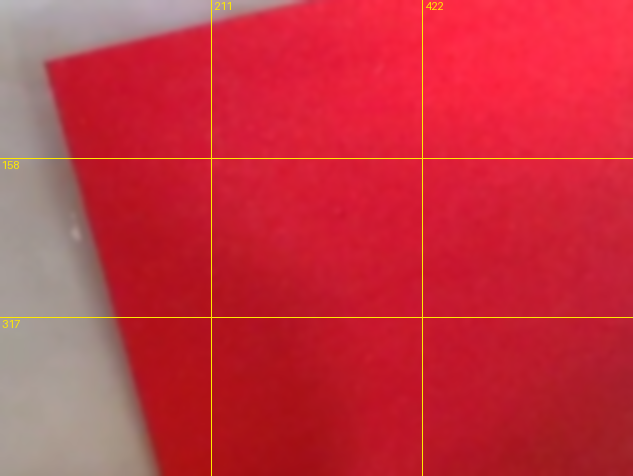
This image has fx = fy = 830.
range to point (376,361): 9.6 cm
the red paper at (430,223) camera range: 9.7 cm
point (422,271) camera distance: 9.7 cm
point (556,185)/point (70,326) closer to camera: point (70,326)
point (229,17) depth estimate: 8.5 cm
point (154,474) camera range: 8.6 cm
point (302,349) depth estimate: 9.2 cm
